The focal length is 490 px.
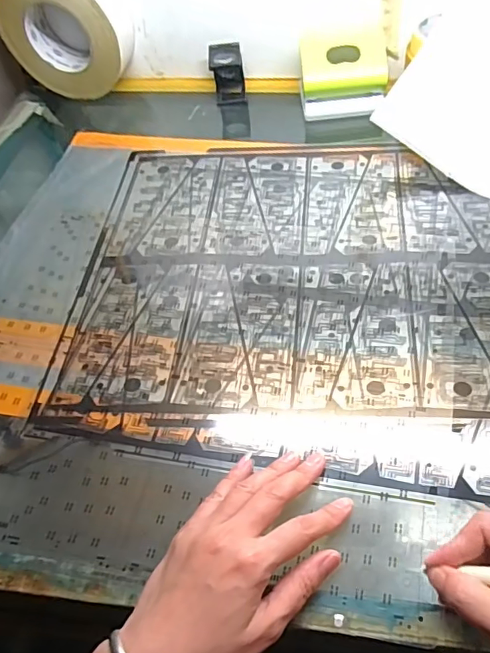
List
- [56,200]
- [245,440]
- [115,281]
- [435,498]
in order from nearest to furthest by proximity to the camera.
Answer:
[435,498] → [245,440] → [115,281] → [56,200]

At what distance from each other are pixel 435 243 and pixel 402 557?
0.29m

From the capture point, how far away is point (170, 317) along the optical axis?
450 millimetres

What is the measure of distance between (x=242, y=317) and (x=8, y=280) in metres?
0.24

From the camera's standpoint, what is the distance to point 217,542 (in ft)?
0.92

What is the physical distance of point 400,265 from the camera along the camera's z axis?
0.45m

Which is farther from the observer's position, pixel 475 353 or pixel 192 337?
pixel 192 337

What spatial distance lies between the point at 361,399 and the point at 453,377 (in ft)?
0.25

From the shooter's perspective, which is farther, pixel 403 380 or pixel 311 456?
pixel 403 380

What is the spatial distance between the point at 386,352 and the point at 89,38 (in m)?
0.54

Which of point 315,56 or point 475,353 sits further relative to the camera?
point 315,56

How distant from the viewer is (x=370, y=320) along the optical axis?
41.5 cm

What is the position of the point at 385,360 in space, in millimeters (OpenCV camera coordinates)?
(114, 29, 386)

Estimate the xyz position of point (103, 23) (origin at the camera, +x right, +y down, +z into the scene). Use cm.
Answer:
(-16.1, -35.0, 64.4)

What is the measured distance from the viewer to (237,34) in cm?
67.4

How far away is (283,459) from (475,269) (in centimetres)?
25.3

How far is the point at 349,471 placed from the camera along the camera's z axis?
33.3 cm

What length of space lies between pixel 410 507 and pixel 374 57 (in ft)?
1.71

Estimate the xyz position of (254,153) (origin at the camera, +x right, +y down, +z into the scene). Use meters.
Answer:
(0.014, -0.195, 0.594)

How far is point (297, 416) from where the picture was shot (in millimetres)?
366

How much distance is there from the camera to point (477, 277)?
16.92 inches

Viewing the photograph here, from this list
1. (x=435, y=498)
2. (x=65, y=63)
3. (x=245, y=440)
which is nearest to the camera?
(x=435, y=498)

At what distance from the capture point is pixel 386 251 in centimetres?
46.6
